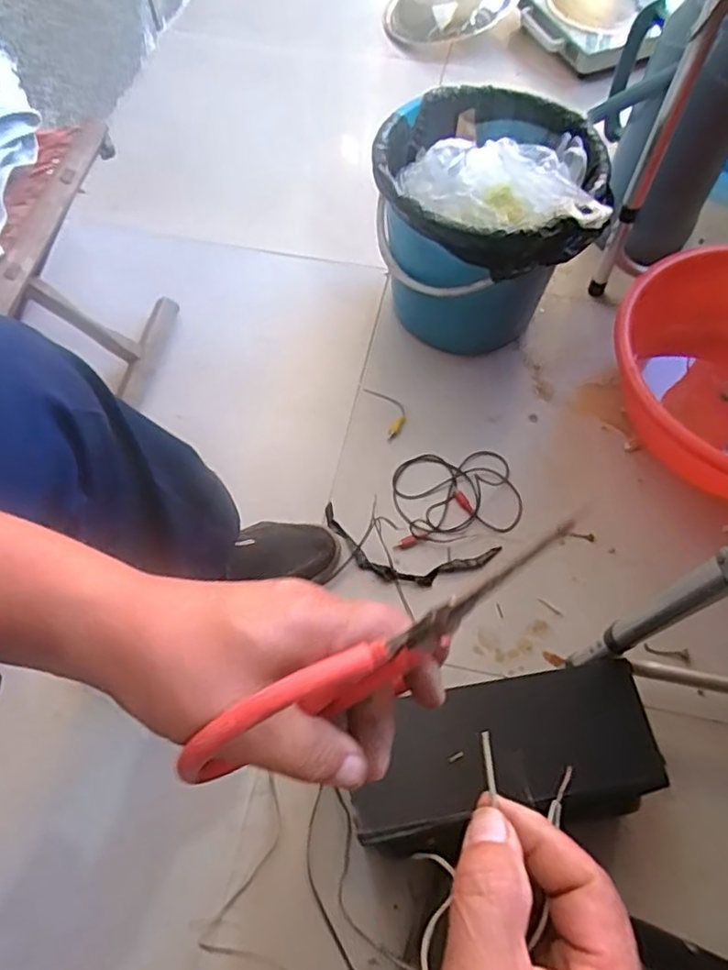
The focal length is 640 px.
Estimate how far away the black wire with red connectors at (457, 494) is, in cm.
82.2
